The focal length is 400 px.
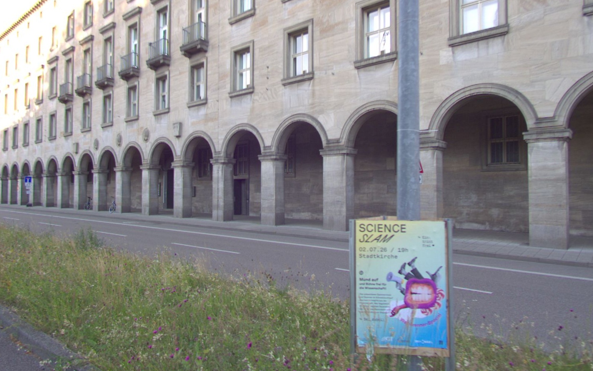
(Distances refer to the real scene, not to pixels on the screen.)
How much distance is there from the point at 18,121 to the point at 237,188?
106ft

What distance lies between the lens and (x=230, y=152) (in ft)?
69.1

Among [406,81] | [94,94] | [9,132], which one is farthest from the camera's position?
[9,132]

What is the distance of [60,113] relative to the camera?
3445 cm

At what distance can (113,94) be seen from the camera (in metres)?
28.4

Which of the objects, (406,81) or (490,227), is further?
(490,227)

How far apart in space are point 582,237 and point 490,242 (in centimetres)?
376

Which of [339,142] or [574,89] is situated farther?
[339,142]

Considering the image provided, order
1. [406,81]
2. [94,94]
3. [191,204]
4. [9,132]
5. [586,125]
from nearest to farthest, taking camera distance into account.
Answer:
[406,81]
[586,125]
[191,204]
[94,94]
[9,132]

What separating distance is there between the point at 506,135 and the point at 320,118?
7.32 metres

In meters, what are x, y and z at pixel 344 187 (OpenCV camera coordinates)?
(1.91, 0.07, 16.25)

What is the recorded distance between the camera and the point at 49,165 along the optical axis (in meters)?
36.3

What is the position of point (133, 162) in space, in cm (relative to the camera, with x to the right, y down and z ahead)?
(-1401, -191, 3293)

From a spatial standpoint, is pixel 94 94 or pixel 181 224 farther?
pixel 94 94

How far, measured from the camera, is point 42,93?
37.3 metres

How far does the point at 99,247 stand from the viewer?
8482mm

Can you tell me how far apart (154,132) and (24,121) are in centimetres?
2547

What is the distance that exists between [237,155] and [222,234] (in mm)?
9874

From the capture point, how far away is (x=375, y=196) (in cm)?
1919

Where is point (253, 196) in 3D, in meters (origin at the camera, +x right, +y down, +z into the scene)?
(-2.64, 0.67, 24.12)

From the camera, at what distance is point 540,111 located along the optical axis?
12.2 meters

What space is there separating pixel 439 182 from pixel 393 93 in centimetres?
362

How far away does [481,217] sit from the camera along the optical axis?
53.7 ft
